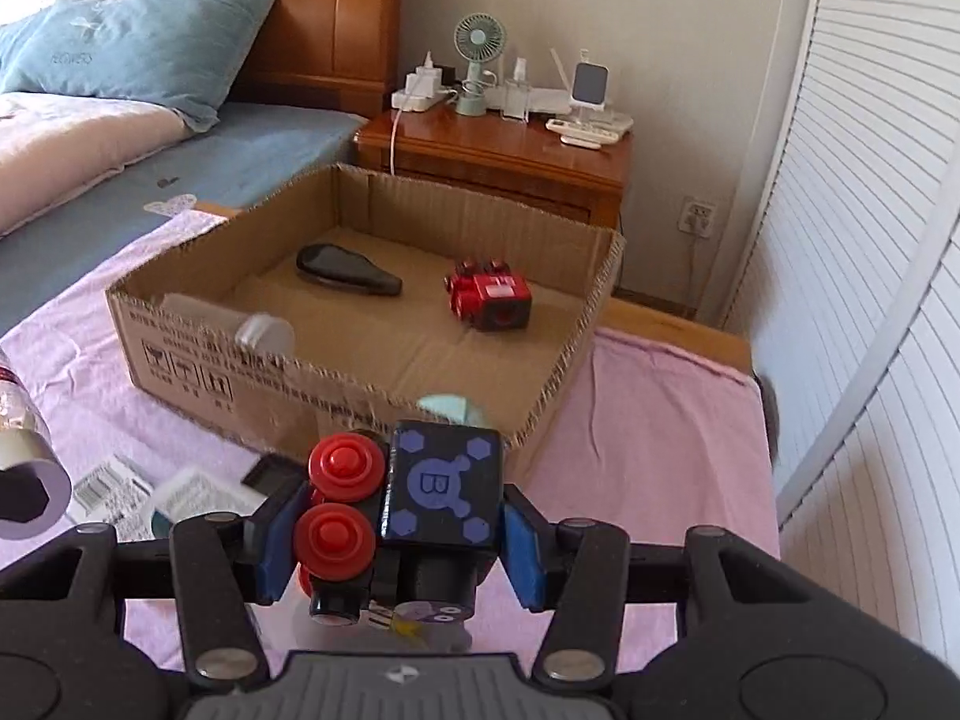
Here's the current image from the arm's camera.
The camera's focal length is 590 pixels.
**Question:** Looking at a transparency of this image from the side where it reads correctly, is the pink cloth at column 656, row 444 to the left or right?
A) left
B) right
**Answer:** B

**Question:** If a portrait-mode effect kept the foreground crisp and blurred the background, which of the white bottle at column 515, row 106 or the red toy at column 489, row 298 would end up sharper?
A) the red toy
B) the white bottle
**Answer:** A

**Question:** Mirror this picture across its horizontal midline: is the pink cloth at column 656, row 444 now left or right of centre?
A) right
B) left
**Answer:** A

**Question:** After applying np.flipud to the image, which would appear higher, the red toy or the white bottle at column 515, row 106?
A) the white bottle
B) the red toy
**Answer:** B

